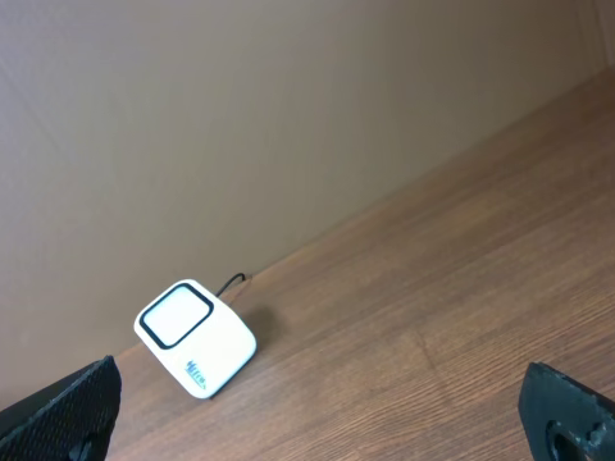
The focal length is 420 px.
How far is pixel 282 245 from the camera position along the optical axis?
645 millimetres

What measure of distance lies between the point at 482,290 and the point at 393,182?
295 millimetres

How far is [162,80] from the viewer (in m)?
0.536

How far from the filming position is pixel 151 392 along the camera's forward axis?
51.9cm

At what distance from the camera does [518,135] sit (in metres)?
0.571

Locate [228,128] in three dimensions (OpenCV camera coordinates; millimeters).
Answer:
(-107, -139, 569)

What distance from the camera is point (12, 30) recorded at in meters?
0.497

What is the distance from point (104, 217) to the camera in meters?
0.596

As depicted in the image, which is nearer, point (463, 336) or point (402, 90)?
point (463, 336)

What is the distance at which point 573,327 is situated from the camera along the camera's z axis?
28.4cm

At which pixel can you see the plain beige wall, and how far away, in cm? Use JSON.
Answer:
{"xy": [171, 128], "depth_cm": 56.1}

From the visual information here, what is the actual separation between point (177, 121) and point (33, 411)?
0.533m

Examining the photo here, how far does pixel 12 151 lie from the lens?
21.59 inches

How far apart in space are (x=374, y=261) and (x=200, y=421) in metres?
0.256

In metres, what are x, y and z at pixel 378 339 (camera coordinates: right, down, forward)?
(0.066, 0.101, 0.380)

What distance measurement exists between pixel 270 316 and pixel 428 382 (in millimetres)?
249

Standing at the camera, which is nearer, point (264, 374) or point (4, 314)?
point (264, 374)

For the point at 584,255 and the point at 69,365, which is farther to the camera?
the point at 69,365
